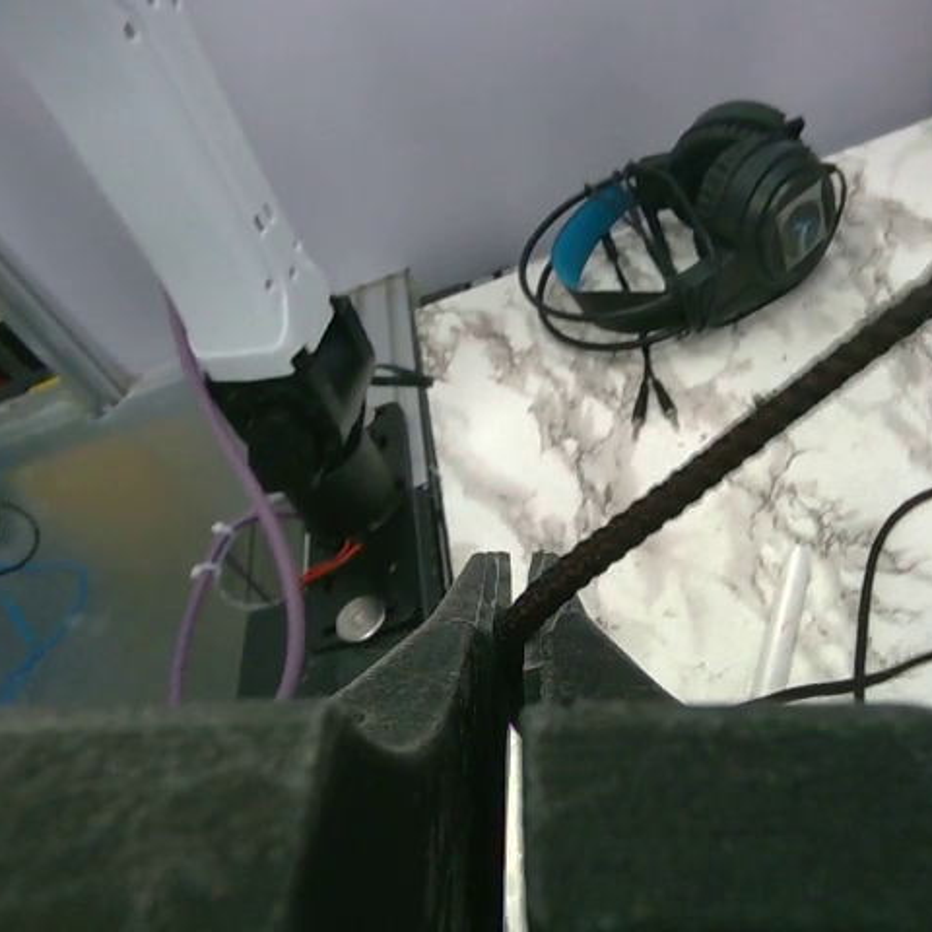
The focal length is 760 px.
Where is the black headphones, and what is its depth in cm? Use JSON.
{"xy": [754, 193], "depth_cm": 47.4}
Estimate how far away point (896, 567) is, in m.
0.37
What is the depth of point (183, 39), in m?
0.30
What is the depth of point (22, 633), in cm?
51.6
